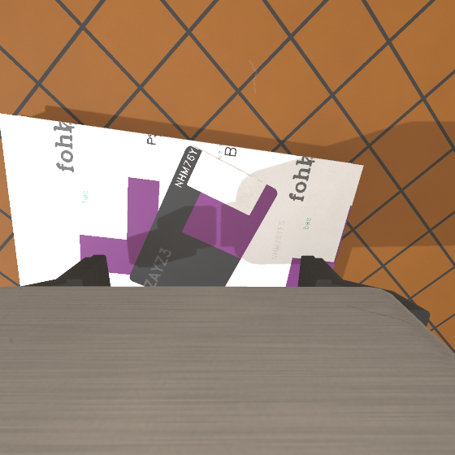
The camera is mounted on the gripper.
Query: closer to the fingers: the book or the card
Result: The card.
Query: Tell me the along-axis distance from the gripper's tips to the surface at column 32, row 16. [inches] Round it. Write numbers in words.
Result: One inch.
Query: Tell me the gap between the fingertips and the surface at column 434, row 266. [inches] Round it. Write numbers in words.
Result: Six inches.
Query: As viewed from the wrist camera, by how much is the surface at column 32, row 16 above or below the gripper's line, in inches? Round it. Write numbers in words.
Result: Five inches up.
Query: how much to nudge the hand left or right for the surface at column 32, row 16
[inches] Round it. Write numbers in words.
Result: Three inches left.
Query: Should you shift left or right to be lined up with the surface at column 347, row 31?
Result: Right.
